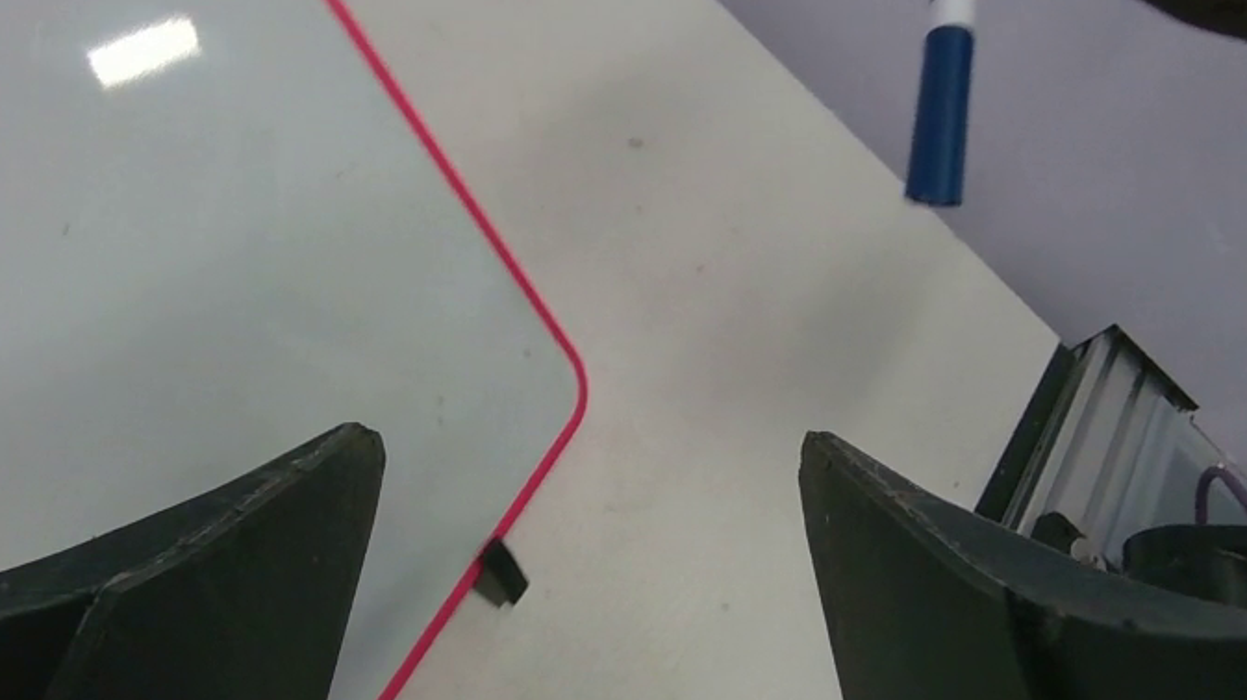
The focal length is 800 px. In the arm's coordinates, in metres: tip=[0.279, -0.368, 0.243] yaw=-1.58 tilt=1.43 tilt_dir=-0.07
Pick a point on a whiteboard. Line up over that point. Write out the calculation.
Whiteboard: pixel (173, 271)
Going straight down, the gripper lands at: (393, 636)
Gap right in the image ≈ -0.096 m
Gap up in the image ≈ 0.087 m
Image right, in the arm's axes = (cos(yaw), sin(yaw)) = (cos(-1.58), sin(-1.58)) = (-0.009, -1.000)
Image up, in the arm's axes = (-sin(yaw), cos(yaw)) = (1.000, -0.009)
Move = gap right * image right + gap up * image up = -0.096 * (-0.009, -1.000) + 0.087 * (1.000, -0.009) = (0.088, 0.095) m
New position = tip + move = (0.279, -0.368) + (0.088, 0.095) = (0.367, -0.273) m
Distance to move = sqrt(0.088^2 + 0.095^2) = 0.129 m
Lined up already (within 0.02 m)? 0.129 >= 0.02, so no
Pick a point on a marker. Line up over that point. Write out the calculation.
Marker: pixel (936, 171)
Going straight down, the gripper lands at: (393, 636)
Gap right in the image ≈ 0.064 m
Gap up in the image ≈ 0.061 m
Image right, in the arm's axes = (cos(yaw), sin(yaw)) = (cos(-1.58), sin(-1.58)) = (-0.009, -1.000)
Image up, in the arm's axes = (-sin(yaw), cos(yaw)) = (1.000, -0.009)
Move = gap right * image right + gap up * image up = 0.064 * (-0.009, -1.000) + 0.061 * (1.000, -0.009) = (0.060, -0.065) m
New position = tip + move = (0.279, -0.368) + (0.060, -0.065) = (0.339, -0.433) m
Distance to move = sqrt(0.060^2 + (-0.065)^2) = 0.088 m
Lined up already (within 0.02 m)? 0.088 >= 0.02, so no
